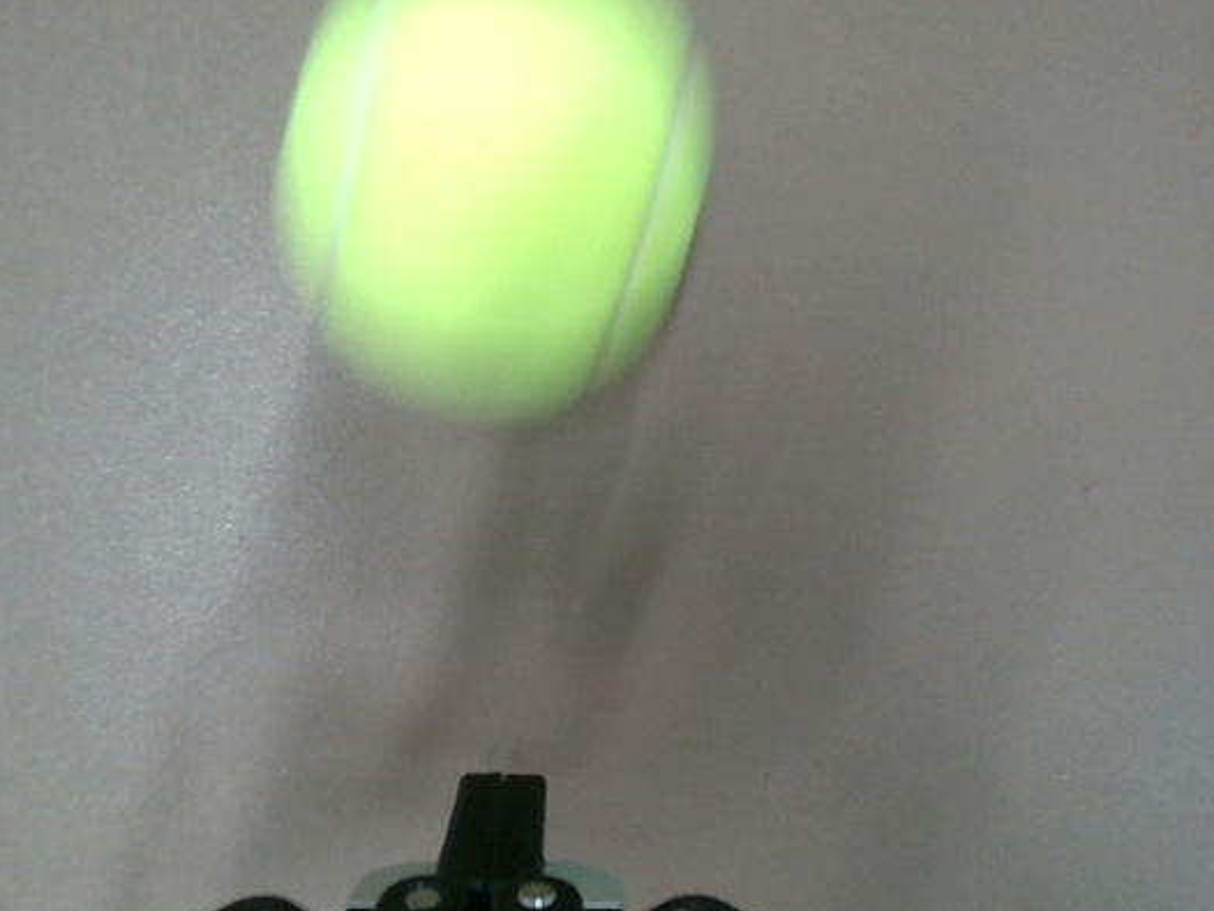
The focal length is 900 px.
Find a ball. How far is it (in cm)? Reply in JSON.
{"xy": [499, 137], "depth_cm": 16.3}
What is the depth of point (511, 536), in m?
0.17
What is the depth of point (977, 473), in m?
0.18
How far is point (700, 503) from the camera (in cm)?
17.6
